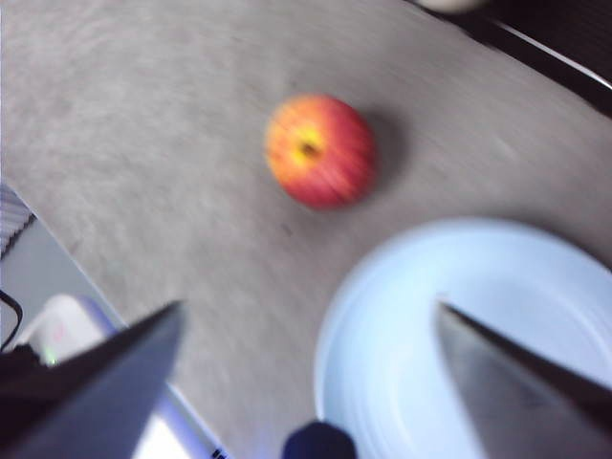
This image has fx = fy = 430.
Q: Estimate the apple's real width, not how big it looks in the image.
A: 7.7 centimetres.
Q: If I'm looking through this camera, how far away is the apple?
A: 28.2 centimetres.
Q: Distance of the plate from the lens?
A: 27.1 centimetres.
